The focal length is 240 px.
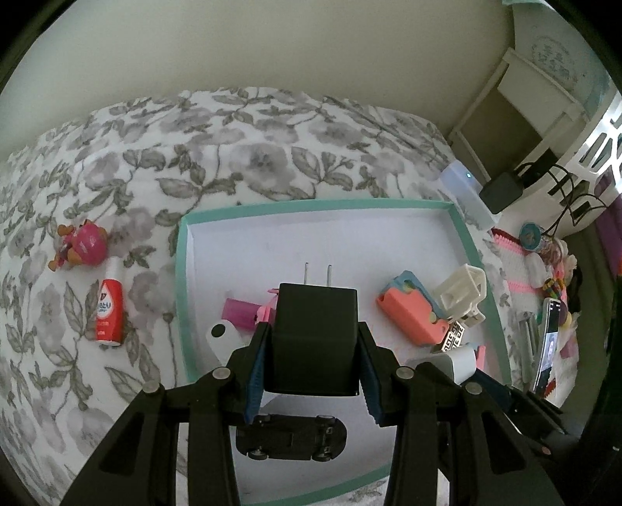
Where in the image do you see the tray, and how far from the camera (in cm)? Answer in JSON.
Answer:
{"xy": [319, 205], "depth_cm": 20.0}

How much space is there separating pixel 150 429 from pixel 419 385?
8.5cm

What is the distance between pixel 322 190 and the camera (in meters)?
0.240

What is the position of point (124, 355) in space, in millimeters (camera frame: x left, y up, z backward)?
(149, -70, -140)

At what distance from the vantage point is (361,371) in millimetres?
93

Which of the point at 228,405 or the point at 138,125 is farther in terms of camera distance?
the point at 138,125

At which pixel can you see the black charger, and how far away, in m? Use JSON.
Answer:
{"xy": [314, 339], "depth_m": 0.098}

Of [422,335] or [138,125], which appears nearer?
[422,335]

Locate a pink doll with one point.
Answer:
(80, 247)

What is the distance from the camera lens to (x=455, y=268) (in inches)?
9.39

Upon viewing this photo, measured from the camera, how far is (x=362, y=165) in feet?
0.851

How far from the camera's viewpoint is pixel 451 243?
0.250 metres

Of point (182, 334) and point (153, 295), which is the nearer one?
point (182, 334)

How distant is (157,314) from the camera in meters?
0.160

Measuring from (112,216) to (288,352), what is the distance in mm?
225

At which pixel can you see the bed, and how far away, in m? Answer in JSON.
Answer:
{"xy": [233, 148], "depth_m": 0.226}

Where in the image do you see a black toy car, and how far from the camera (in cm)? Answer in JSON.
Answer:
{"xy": [290, 438], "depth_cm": 12.4}

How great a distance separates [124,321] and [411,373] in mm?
203

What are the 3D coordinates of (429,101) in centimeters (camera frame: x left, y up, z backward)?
(-25.1, 35.1, -36.6)

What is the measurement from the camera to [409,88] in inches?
13.57

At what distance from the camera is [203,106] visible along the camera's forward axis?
261 mm

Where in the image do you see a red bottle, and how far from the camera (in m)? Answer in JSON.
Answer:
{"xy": [109, 311], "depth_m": 0.134}

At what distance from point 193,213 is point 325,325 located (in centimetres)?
13.2
